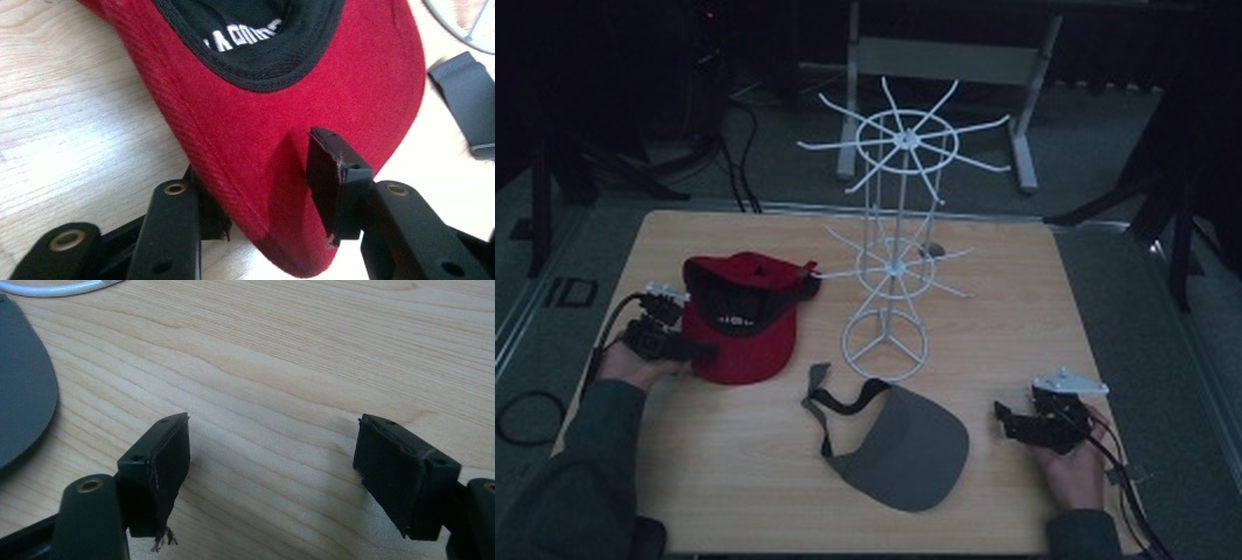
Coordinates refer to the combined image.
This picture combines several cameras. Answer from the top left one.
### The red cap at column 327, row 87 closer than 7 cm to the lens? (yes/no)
no

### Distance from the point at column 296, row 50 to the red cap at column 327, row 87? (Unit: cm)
about 3 cm

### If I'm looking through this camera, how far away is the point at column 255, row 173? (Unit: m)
about 0.10 m

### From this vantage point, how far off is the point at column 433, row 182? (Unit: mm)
about 161 mm

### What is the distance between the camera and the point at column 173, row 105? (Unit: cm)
about 7 cm

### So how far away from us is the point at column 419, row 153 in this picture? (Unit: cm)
about 16 cm

